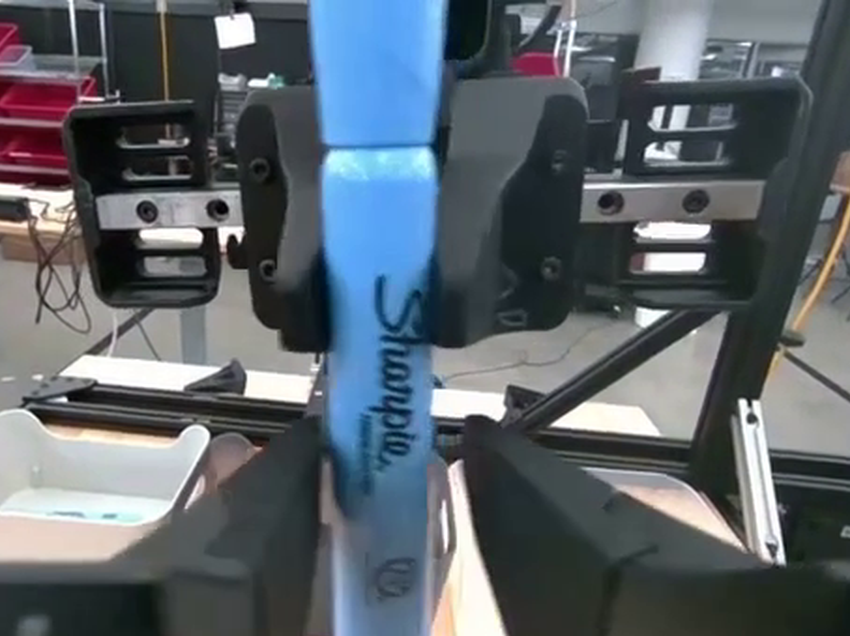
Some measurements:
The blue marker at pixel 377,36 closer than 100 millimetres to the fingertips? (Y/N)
Y
